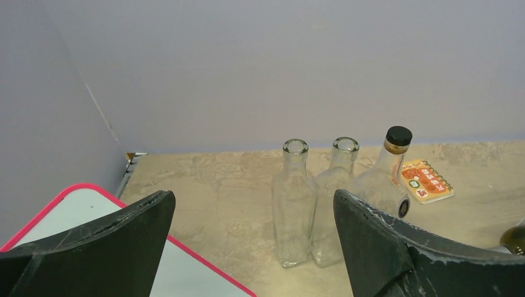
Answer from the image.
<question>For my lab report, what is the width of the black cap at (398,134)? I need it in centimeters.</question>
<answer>2.9 centimeters</answer>
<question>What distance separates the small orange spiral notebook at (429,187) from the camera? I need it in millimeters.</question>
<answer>562 millimeters</answer>
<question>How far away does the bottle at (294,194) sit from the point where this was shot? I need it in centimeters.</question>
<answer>33.9 centimeters</answer>
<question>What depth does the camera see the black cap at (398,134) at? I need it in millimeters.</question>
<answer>321 millimeters</answer>
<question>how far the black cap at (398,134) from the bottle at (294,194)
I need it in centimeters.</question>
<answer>14.7 centimeters</answer>
